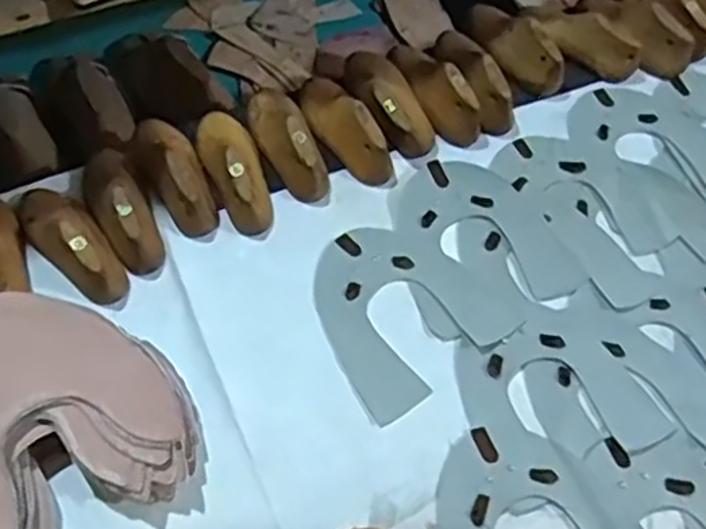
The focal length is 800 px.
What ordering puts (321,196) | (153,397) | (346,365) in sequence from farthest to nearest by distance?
(321,196)
(346,365)
(153,397)

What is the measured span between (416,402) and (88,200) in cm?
35.0

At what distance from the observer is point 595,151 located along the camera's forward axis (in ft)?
2.57

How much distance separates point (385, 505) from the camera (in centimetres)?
59.8

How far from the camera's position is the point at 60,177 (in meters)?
0.76

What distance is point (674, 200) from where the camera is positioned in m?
0.75

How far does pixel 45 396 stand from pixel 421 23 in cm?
73.1

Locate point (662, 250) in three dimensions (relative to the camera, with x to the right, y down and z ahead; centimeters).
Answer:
(28.3, -1.3, 72.2)

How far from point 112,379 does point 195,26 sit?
0.62 meters

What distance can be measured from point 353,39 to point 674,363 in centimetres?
62.0

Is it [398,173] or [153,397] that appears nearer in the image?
[153,397]

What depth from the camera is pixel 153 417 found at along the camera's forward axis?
0.58 meters

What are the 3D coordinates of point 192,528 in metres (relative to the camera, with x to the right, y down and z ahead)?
(-0.118, 0.194, 0.588)

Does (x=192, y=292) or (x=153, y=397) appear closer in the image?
(x=153, y=397)

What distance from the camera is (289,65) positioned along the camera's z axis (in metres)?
1.02

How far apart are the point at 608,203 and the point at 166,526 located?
0.48 m

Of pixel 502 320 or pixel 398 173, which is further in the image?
pixel 398 173

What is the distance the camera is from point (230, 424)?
0.63 metres

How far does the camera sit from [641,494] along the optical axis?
60.3 cm

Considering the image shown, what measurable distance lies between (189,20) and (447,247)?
1.823 feet

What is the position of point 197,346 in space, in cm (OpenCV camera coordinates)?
(-12.9, 6.8, 66.3)

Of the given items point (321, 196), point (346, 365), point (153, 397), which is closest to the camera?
point (153, 397)

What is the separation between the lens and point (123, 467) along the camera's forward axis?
0.56m
